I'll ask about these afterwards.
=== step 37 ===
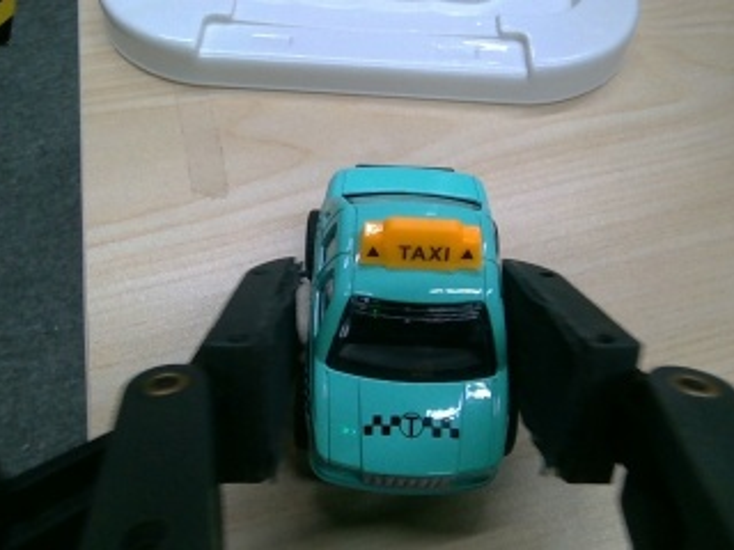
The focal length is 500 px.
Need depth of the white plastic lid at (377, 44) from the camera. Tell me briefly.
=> Looks like 14.3 cm.
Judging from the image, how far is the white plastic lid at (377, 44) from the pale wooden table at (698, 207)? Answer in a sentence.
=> I'd say 9.9 cm.
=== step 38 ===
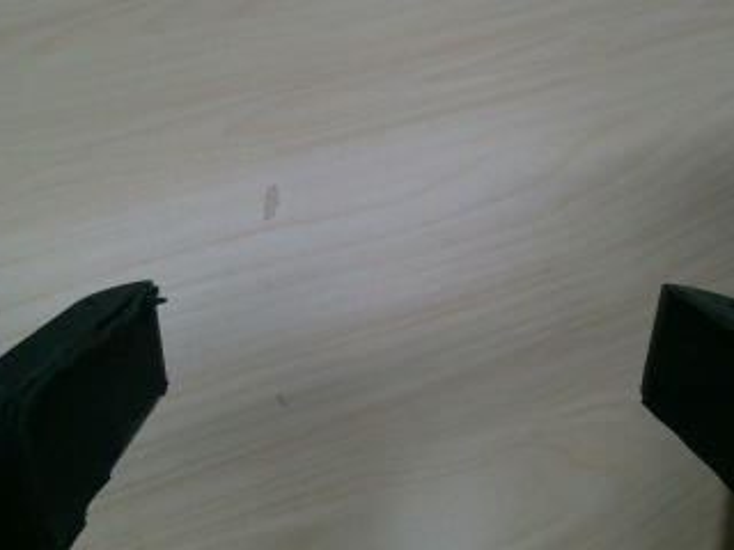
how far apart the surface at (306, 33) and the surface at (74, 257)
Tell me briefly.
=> Somewhere around 14.7 cm.
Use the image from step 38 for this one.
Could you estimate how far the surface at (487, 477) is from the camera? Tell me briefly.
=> Roughly 17.9 cm from the viewpoint.
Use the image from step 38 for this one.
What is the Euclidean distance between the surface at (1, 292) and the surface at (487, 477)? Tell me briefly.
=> Roughly 19.0 cm.
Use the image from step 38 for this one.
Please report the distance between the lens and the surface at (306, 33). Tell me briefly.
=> About 23.8 cm from the camera.
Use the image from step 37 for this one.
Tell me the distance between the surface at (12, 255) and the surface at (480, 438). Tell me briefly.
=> Best guess: 93.4 cm.
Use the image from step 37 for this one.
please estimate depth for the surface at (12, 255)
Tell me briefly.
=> Roughly 79.2 cm.
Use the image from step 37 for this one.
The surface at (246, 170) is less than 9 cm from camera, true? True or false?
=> false
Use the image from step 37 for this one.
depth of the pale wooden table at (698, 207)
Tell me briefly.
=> Around 13.4 cm.
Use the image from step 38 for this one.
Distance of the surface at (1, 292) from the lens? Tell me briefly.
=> 17.9 cm, roughly.
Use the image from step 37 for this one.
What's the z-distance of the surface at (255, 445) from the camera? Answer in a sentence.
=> It's 7.1 cm away.
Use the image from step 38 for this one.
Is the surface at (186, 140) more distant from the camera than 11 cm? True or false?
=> true
